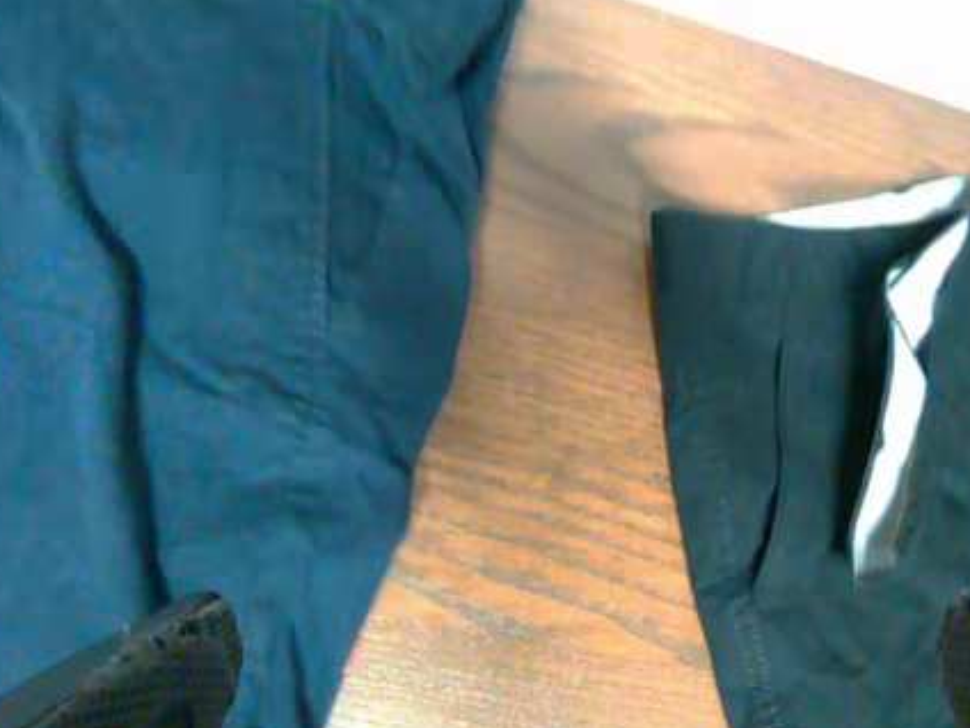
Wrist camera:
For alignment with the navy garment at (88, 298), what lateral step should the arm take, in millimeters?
169 millimeters left.
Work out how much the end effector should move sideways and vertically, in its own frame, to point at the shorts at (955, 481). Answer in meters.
0.185 meters right, 0.147 meters down.
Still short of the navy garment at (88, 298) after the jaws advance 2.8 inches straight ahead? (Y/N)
Y.
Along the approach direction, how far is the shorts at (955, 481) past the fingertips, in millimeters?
About 245 millimeters.
